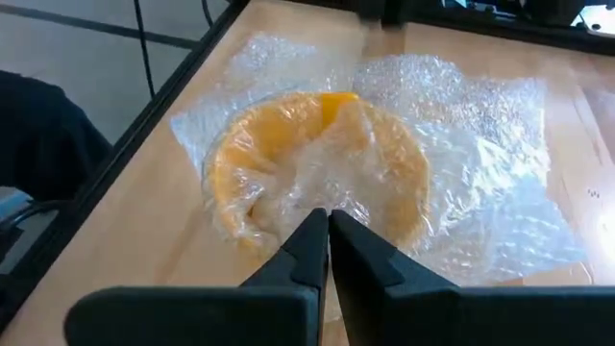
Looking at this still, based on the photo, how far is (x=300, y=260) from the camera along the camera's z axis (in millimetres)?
68

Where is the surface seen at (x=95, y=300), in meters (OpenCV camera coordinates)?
(-0.024, 0.014, 0.034)

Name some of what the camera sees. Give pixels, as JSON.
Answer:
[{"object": "yellow mug", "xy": [317, 173]}, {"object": "bunched bubble wrap", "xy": [331, 192]}]

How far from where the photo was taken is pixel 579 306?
0.04 m

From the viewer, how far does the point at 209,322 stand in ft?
0.12

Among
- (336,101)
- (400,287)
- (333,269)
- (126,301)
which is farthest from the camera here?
(336,101)

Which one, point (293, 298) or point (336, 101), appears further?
point (336, 101)

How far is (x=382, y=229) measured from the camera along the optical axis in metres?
0.19

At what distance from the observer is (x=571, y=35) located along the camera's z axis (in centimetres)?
34.5

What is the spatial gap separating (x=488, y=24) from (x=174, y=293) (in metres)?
0.43

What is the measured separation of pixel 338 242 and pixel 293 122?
146 millimetres

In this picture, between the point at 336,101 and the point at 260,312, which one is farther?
the point at 336,101

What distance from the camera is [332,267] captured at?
0.313 feet

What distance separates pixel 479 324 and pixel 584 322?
1.3 cm

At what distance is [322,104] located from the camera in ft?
0.73

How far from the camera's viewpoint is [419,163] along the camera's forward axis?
196 millimetres

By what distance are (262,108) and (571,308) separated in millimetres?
196

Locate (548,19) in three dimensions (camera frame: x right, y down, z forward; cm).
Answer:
(27.8, -17.7, 35.4)
